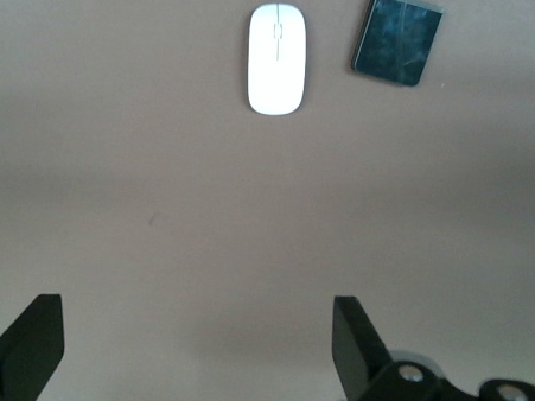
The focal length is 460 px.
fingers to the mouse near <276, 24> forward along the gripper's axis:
30.9 cm
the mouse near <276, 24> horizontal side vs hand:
Right
